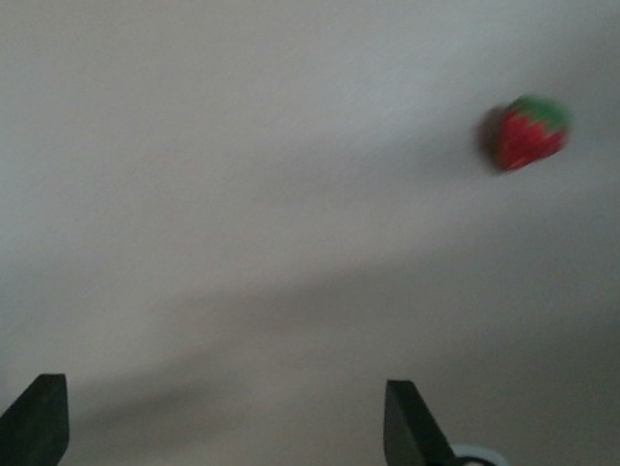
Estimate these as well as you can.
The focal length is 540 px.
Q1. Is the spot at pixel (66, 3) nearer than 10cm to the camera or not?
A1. No

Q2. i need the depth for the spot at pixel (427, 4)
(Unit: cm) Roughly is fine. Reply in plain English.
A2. From the viewpoint of this photo, the spot at pixel (427, 4) is 27cm away.

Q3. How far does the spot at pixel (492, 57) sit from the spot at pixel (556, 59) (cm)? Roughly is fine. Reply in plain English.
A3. The spot at pixel (556, 59) and the spot at pixel (492, 57) sit about 4cm from each other.

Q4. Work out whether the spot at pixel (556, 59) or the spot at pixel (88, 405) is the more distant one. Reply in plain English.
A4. Comparing how far the spot at pixel (556, 59) and the spot at pixel (88, 405) are from the camera, the farther is the spot at pixel (556, 59).

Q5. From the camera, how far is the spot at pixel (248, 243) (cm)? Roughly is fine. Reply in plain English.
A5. The estimated depth of the spot at pixel (248, 243) from the camera is 26cm.

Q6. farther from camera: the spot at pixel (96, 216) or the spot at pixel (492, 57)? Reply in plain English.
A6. Between the spot at pixel (96, 216) and the spot at pixel (492, 57), the object deeper in the scene is the spot at pixel (492, 57).

